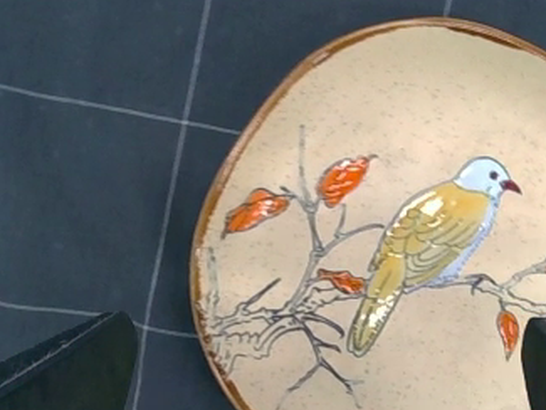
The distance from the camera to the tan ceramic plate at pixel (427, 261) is 11.0 in.
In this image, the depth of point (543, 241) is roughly 10.9 in.
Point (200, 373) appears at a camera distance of 11.1 in.
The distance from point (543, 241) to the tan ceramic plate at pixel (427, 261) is 2.1 in.
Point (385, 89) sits 10.7 in from the camera.
